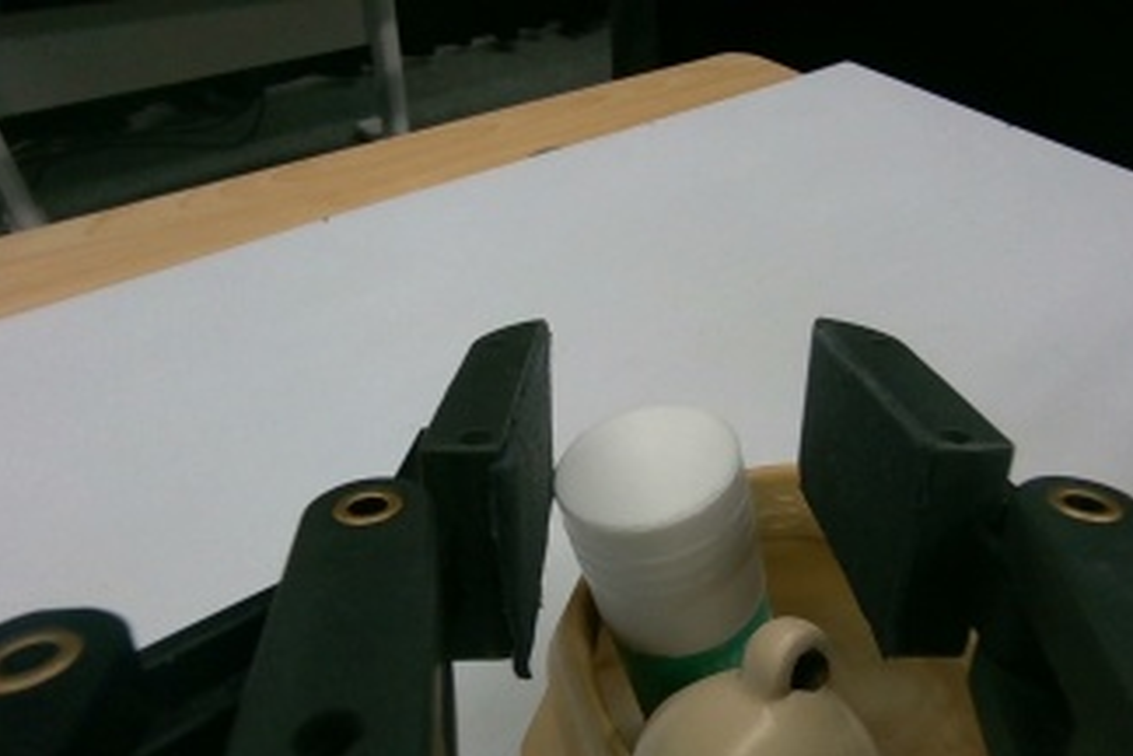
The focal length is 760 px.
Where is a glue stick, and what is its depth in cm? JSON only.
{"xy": [648, 481], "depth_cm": 9.9}
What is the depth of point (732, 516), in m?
0.099
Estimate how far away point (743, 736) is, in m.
0.078
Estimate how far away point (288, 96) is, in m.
1.940
